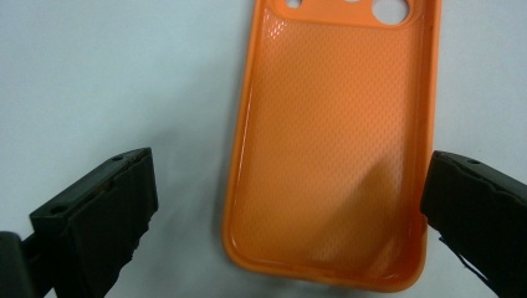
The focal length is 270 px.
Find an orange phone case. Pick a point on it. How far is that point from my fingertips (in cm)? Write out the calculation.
Where the fingertips would meet: pixel (286, 167), depth: about 11.4 cm
Orange phone case: pixel (325, 221), depth: about 10.8 cm
Forward = object depth - fingertip depth = 10.8 - 11.4 = -0.6 cm
Right of the fingertips: about 1.5 cm
Down from the fingertips: about 2.2 cm
Distance = sqrt(forward^2 + right^2 + down^2) = sqrt((-0.6)^2 + 1.5^2 + 2.2^2) = 2.7 cm
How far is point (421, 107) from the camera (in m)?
0.11
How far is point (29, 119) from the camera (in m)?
0.13
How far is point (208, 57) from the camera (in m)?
0.12
